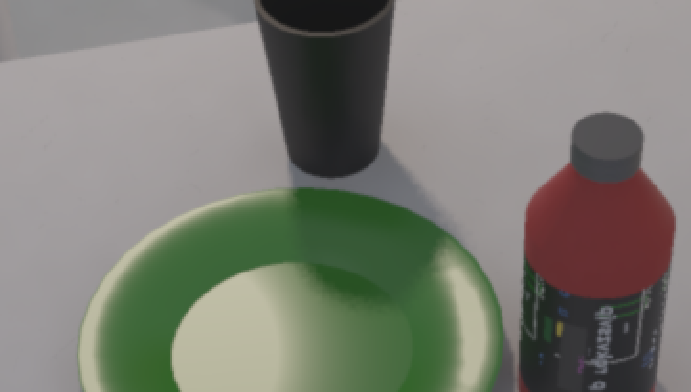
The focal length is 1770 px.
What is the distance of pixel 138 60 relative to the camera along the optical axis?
103.5cm

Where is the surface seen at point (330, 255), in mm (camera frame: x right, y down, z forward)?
(-8, 30, 904)

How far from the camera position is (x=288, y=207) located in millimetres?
921

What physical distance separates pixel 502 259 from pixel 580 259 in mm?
163

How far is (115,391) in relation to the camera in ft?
2.737

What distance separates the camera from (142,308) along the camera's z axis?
875 millimetres

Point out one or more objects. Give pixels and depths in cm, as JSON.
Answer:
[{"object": "cup", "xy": [328, 67], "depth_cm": 89.2}, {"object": "bottle", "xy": [594, 285], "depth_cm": 74.9}, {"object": "plate", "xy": [289, 345], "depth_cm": 86.3}]

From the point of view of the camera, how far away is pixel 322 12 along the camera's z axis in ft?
3.109

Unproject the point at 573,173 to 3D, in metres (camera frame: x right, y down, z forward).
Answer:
(0.096, -0.010, 0.745)

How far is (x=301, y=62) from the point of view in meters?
0.892

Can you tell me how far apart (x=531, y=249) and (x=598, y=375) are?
0.230 feet

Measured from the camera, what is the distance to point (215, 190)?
0.952 metres

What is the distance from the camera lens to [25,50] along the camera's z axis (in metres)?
2.242

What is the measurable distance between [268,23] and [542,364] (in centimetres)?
22.4
